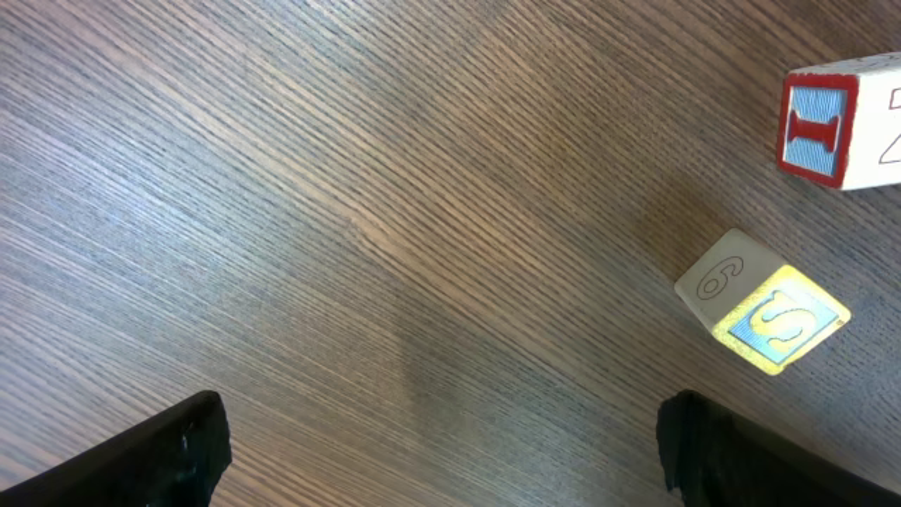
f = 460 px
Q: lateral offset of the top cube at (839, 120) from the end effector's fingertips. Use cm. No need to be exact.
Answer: For the top cube at (839, 120): 10 centimeters to the right.
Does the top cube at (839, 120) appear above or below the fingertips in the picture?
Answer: In the picture, the top cube at (839, 120) is above the fingertips.
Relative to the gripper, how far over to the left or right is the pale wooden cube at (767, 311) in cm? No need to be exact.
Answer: Looks like 10 centimeters to the right.
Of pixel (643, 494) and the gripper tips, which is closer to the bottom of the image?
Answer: Pixel (643, 494) is closer to the bottom edge than the gripper tips.
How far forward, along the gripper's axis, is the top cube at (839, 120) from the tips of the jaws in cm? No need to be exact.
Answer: Around 5 centimeters forward.
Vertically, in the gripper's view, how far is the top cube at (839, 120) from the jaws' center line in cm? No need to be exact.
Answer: Should be 5 centimeters up.
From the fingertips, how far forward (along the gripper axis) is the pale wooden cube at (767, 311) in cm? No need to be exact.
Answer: Roughly 4 centimeters ahead of the tips.
